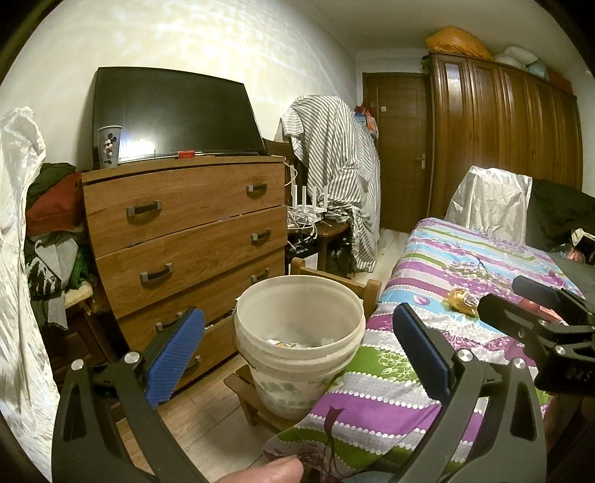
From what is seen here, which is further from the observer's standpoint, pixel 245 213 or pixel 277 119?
pixel 277 119

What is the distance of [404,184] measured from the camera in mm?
2447

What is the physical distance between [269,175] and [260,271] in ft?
1.278

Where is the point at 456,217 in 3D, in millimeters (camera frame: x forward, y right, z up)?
(1550, 1290, 238)

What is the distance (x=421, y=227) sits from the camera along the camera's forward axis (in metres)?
1.051

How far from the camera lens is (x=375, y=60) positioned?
6.771ft

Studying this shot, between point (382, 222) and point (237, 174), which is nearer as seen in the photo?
point (237, 174)

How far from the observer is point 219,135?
2.868ft

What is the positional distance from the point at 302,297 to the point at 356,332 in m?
0.204

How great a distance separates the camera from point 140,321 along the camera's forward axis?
0.515 meters

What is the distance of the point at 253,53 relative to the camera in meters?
1.027

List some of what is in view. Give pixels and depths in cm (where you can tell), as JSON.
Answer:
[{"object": "cup", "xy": [109, 146]}, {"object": "white plastic bucket", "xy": [299, 297], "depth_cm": 51.9}, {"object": "TV", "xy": [171, 112], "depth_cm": 68.0}, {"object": "wardrobe", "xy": [502, 149]}]

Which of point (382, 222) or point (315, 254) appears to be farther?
point (382, 222)

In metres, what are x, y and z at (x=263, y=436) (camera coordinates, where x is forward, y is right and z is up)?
(0.534, -0.116, -0.605)

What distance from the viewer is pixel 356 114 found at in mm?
2287

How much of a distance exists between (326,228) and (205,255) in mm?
746

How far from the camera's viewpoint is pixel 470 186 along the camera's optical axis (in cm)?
135.5

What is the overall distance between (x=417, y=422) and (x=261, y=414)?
14.26 inches
